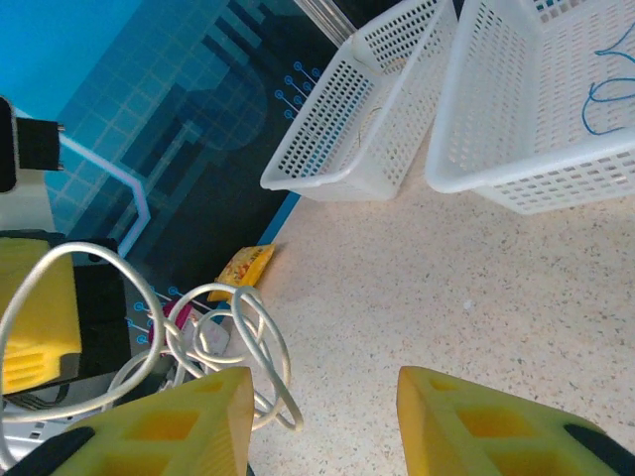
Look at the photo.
> Distance between the spot at pixel (500, 221) and the spot at pixel (200, 243) please
Give it in millimeters. Roughly is fine. Tell me briefly.
Around 564 mm.
> Camera-wise, the spot at pixel (500, 221) or the spot at pixel (234, 420), which is closer? Answer in a sentence.
The spot at pixel (234, 420) is closer to the camera.
> From the camera, how far is the spot at pixel (200, 243)? Give it in millimeters. Roughly is fine. Tell me briefly.
Depth: 767 mm.
